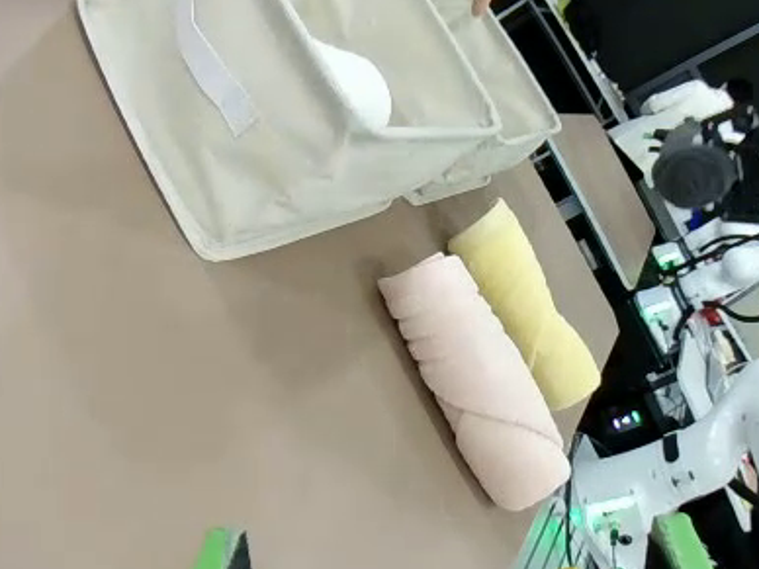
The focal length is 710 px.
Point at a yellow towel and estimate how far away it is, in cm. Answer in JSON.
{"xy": [499, 255], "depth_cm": 69.8}
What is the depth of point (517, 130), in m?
0.877
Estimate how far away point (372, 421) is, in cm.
49.0
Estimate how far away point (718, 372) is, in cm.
260.9
